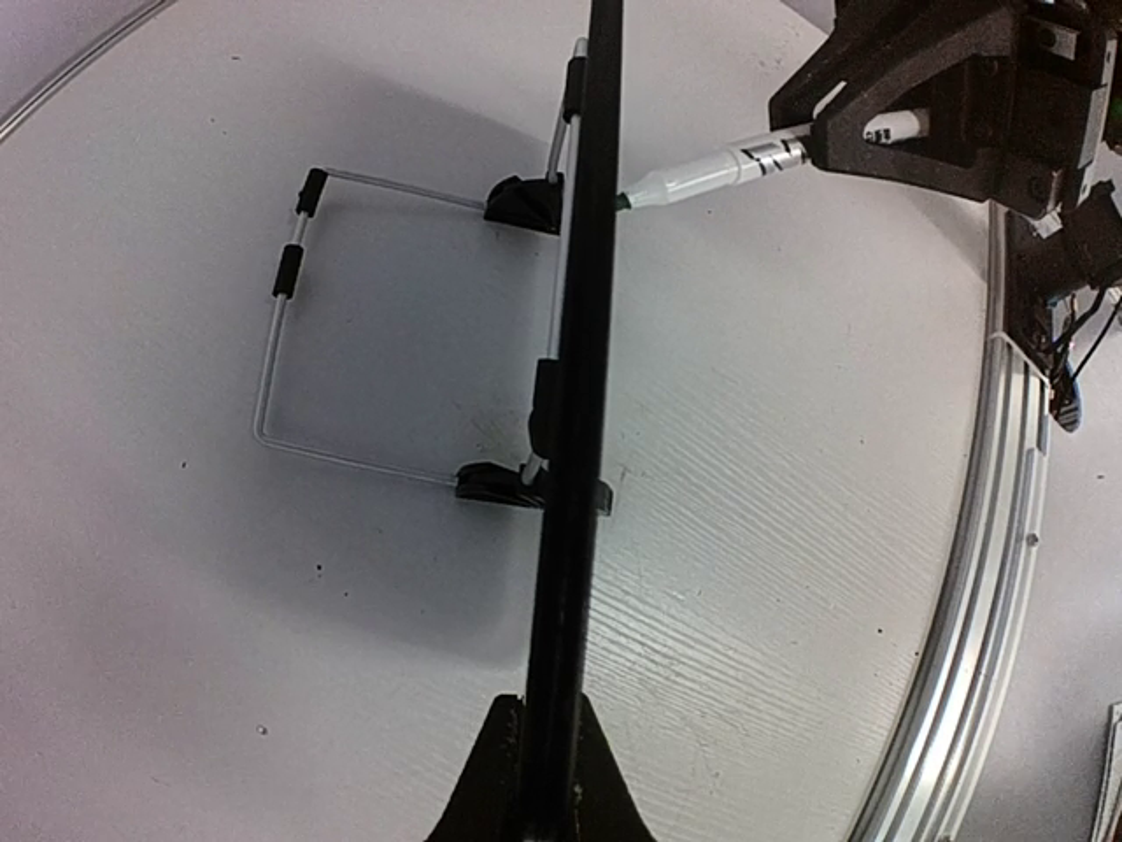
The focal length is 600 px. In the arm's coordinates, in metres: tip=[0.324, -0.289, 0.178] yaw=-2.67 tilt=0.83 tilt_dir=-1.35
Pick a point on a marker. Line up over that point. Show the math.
Marker: at (774, 153)
Spot straight below the gripper: (447, 652)
Error right in the picture ≈ 0.051 m
Error up in the picture ≈ 0.117 m
Picture right, in the arm's axes = (cos(yaw), sin(yaw)) = (cos(-2.67), sin(-2.67)) = (-0.891, -0.454)
Picture up, in the arm's axes = (-sin(yaw), cos(yaw)) = (0.454, -0.891)
Move = error right × picture right + error up × picture up = 0.051 × (-0.891, -0.454) + 0.117 × (0.454, -0.891) = (0.008, -0.127) m
Goal = tip + move = (0.324, -0.289) + (0.008, -0.127) = (0.332, -0.416) m
Distance to move = √(0.008² + (-0.127)²) = 0.127 m
Lined up before moving (within 0.02 m)? 0.127 ≥ 0.02, so no
